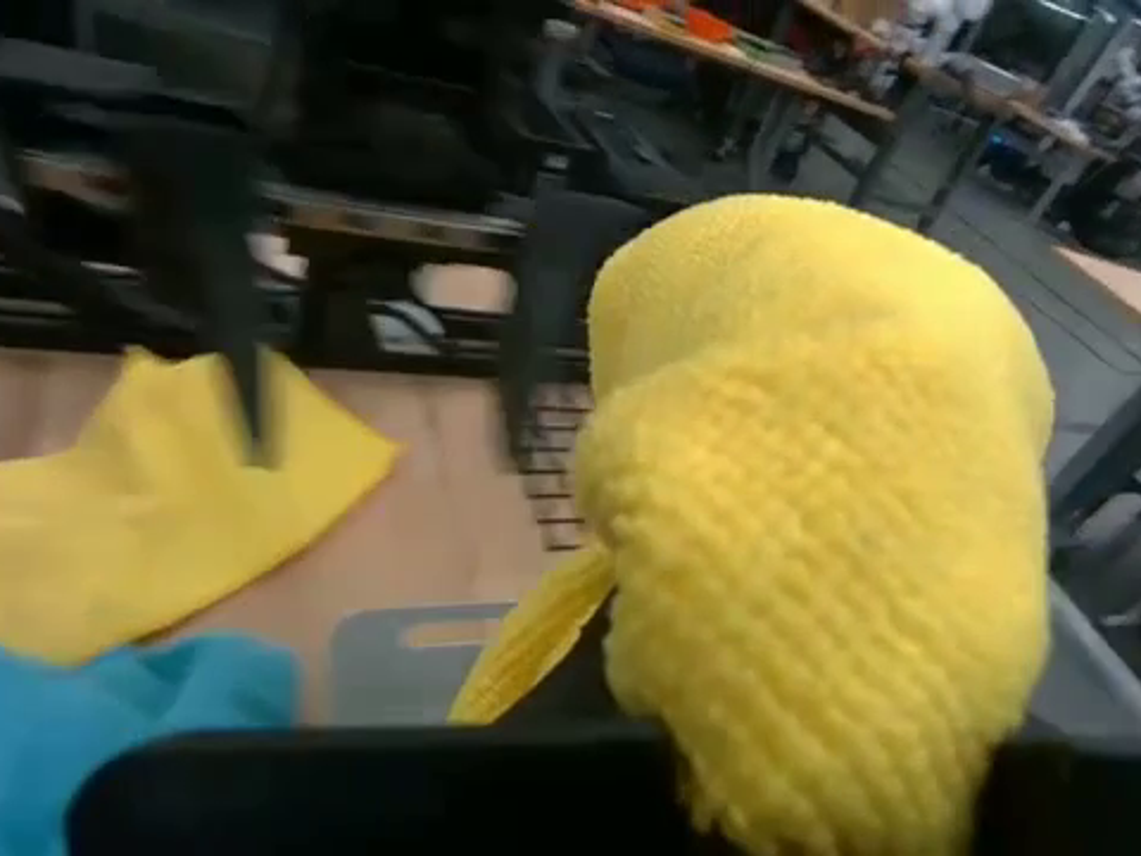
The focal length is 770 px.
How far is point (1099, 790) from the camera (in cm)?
3.7
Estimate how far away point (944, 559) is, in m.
0.063
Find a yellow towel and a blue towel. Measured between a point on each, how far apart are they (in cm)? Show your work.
Yellow towel: at (811, 443), depth: about 6.7 cm
Blue towel: at (10, 724), depth: about 28.1 cm
Difference in the image plane: about 27.4 cm
Depth difference = 28.1 - 6.7 = 21.4 cm
Total distance = sqrt(difference in the image plane^2 + depth difference^2) = sqrt(27.4^2 + 21.4^2) = 34.8 cm
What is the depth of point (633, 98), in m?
3.733
